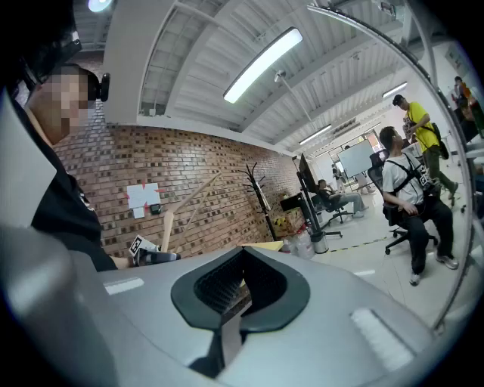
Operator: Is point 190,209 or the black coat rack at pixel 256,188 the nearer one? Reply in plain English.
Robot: Point 190,209, I think.
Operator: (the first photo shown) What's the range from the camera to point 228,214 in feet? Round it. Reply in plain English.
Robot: It's about 5 ft away.
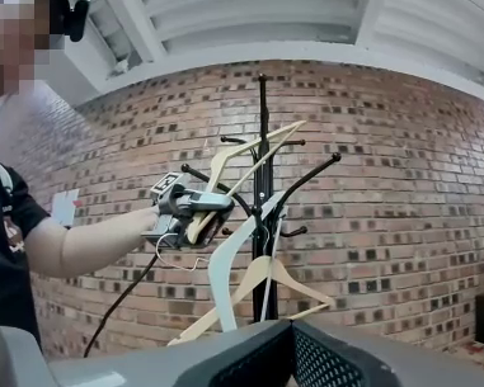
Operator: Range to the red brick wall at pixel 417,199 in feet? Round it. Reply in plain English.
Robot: Roughly 2 ft.
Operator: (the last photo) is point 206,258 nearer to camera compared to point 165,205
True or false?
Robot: false
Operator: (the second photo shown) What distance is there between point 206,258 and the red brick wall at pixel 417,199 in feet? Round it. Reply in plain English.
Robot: I get 3 ft.
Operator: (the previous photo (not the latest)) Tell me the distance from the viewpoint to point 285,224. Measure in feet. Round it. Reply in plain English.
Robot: 6 ft.
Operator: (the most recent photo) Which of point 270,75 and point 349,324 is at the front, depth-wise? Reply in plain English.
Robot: Point 349,324, it seems.
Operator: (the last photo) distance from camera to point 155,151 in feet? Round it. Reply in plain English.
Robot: Point 155,151 sits about 3 ft away.
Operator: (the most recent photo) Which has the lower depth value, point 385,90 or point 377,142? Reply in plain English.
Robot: It's point 377,142.
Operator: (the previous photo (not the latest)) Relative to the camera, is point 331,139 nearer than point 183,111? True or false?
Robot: false
